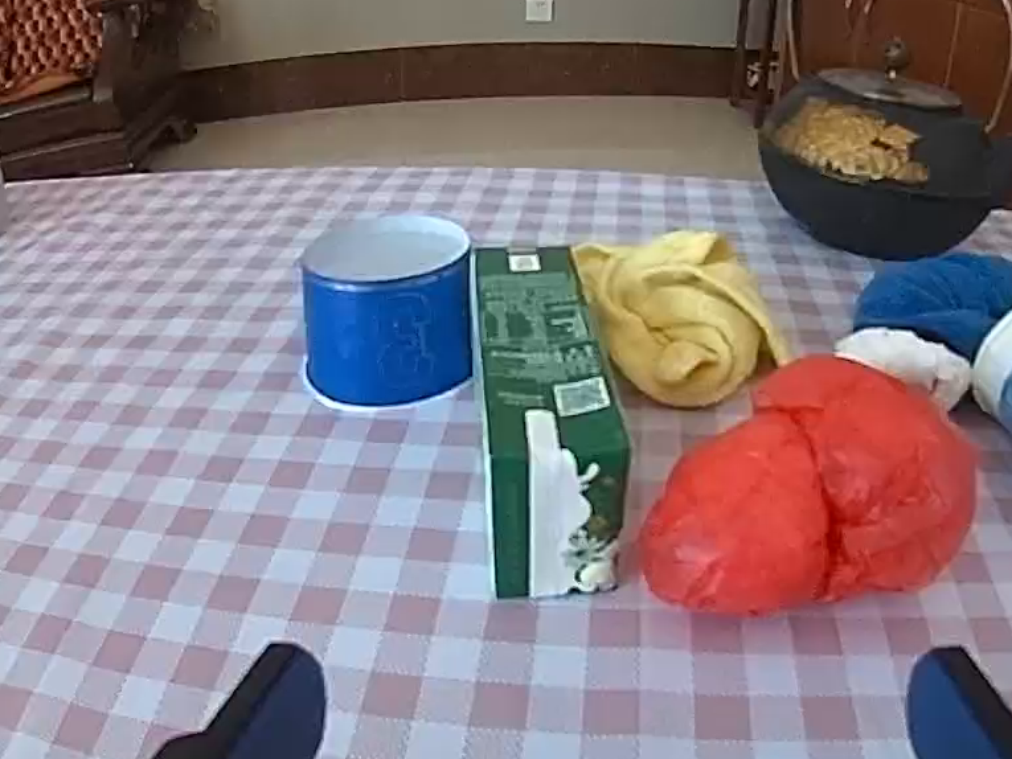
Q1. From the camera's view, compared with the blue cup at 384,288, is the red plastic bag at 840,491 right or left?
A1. right

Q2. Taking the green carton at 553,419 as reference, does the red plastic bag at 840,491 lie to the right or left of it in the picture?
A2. right

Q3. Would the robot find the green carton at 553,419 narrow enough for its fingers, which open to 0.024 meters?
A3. no

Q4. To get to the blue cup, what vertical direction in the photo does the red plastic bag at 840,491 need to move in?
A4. up

